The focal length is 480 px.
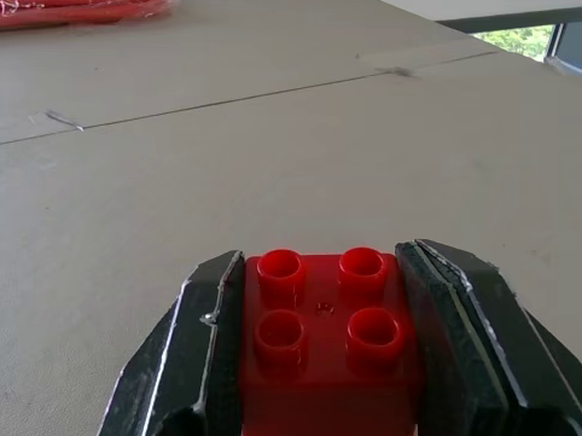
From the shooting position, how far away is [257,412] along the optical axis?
2.97 inches

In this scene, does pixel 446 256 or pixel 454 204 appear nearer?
pixel 446 256

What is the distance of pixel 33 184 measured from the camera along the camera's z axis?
0.604 ft

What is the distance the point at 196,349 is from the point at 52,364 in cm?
7.4

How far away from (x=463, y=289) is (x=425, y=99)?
191 millimetres

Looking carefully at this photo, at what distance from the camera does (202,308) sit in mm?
71

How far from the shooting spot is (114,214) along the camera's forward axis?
0.553 ft

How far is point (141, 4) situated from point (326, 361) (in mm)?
358

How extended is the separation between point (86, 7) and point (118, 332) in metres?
0.304

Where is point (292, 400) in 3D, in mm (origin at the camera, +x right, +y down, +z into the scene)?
(0, 28, 74)

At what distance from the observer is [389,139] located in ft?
0.691

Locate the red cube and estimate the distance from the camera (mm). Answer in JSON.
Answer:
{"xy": [326, 362], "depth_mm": 75}

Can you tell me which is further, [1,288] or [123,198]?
[123,198]

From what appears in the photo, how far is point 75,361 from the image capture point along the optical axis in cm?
11.9

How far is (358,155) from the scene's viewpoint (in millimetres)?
200

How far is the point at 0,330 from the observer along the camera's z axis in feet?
0.416

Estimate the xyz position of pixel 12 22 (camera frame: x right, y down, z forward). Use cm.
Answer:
(-19.9, -14.0, 33.3)

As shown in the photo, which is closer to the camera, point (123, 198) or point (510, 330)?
point (510, 330)
